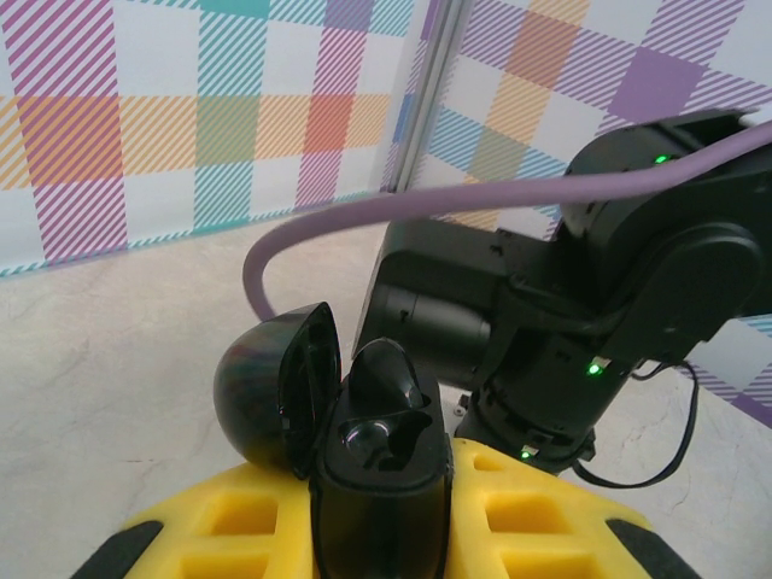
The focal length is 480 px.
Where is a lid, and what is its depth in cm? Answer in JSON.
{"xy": [278, 379], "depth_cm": 7.2}
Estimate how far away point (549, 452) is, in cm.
22.4
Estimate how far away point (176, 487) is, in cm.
34.1
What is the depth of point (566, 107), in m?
0.710
